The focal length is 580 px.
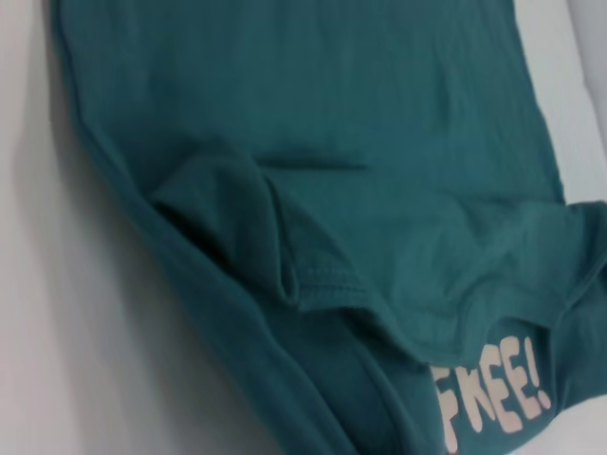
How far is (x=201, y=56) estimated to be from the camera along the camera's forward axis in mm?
239

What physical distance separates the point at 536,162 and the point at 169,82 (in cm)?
40.2

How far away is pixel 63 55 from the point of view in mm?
190

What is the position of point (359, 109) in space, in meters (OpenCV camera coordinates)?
(0.035, -0.069, 0.325)

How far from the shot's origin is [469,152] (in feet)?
1.392

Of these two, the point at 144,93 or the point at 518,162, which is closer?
the point at 144,93

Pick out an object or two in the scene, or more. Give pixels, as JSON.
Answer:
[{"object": "lettering", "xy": [493, 394]}, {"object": "shirt", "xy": [379, 143]}]

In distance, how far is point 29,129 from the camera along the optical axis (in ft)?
0.578

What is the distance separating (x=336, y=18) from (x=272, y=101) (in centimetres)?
8.8

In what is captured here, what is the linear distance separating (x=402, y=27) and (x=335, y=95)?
0.112 meters

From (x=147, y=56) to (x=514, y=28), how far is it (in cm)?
46.1

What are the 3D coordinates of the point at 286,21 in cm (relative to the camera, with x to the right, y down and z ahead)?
(-0.5, -10.4, 28.7)

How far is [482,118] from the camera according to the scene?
0.459 metres

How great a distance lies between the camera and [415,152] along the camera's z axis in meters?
0.361

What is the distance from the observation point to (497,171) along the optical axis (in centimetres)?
45.6

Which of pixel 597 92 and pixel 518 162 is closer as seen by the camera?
pixel 518 162

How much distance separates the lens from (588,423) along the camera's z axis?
1.629ft

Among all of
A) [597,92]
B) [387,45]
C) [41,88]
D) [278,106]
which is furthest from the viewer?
[597,92]
